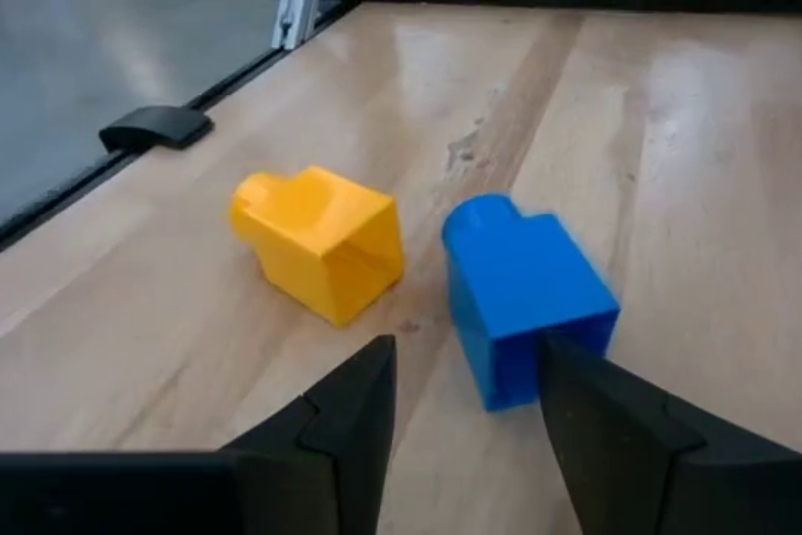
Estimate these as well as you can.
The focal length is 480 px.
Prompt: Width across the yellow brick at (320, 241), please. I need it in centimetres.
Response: 4.3 centimetres wide.

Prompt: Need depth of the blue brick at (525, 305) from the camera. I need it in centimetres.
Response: I'd say 11.0 centimetres.

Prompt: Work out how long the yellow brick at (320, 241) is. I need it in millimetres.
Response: Roughly 62 millimetres at its longest.

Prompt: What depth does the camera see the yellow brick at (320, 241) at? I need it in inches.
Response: Looks like 5.3 inches.

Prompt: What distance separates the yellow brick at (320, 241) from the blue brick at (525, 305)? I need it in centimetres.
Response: The distance is about 5.9 centimetres.

